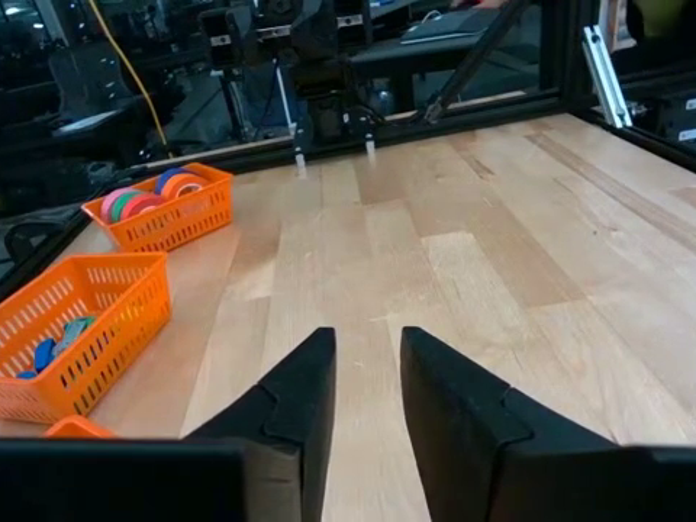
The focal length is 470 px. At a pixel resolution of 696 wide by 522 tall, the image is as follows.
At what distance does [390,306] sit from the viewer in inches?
14.53

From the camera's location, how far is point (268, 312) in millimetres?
389

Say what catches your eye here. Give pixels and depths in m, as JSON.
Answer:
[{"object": "coloured tape rolls", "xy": [173, 186], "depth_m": 0.551}]

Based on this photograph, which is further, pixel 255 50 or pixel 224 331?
pixel 255 50

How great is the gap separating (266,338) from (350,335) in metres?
0.066

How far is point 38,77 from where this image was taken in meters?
3.066

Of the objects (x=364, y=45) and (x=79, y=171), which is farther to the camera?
(x=79, y=171)

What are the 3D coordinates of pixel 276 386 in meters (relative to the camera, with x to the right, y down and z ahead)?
(-0.011, 0.020, 0.073)

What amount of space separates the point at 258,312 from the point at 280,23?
322mm

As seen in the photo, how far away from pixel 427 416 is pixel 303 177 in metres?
0.603

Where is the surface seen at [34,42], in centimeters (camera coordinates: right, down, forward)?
(-209.6, -145.6, 299.8)

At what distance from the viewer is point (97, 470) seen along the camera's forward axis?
0.034 metres

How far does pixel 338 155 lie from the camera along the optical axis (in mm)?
723

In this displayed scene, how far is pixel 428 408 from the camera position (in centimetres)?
8.4

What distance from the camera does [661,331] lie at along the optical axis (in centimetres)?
30.4

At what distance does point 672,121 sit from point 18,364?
0.879 metres

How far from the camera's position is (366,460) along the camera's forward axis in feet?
0.834

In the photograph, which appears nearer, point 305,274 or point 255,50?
point 305,274
